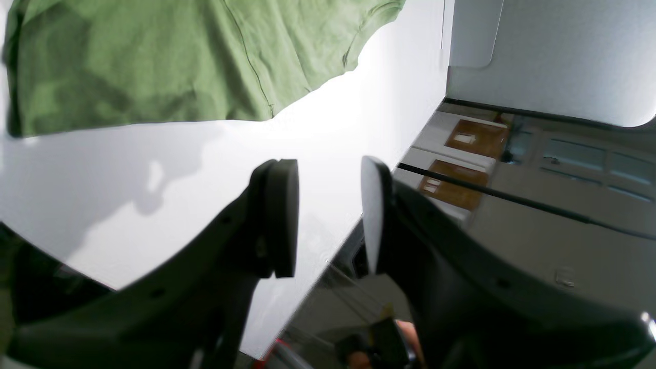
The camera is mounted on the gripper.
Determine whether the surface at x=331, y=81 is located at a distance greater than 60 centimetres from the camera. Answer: no
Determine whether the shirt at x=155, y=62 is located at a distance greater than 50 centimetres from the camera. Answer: no
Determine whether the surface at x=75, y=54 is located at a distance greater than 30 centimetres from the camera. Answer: no
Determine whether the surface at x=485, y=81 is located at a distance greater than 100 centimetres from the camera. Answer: no
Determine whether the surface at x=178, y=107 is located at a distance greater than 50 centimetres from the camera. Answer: no
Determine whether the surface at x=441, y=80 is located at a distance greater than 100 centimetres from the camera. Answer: no
